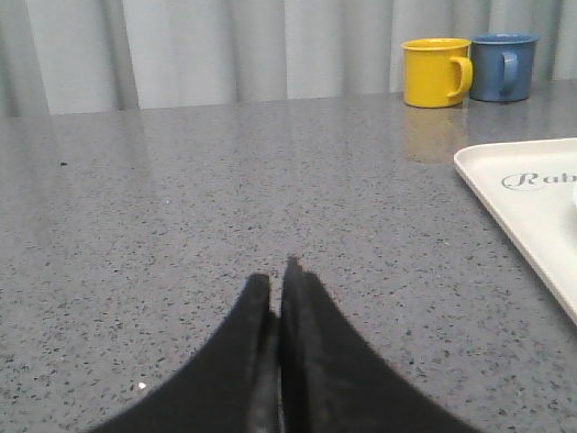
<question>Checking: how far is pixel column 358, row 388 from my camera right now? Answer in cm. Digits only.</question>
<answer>7.2</answer>
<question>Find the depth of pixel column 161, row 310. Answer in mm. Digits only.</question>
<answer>281</answer>
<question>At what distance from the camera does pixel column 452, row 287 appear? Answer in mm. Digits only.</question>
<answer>281</answer>
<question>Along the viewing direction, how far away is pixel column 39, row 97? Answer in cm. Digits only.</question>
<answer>70.9</answer>
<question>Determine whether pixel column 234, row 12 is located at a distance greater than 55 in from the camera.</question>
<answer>no</answer>
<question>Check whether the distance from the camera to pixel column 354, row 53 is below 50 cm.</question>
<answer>no</answer>
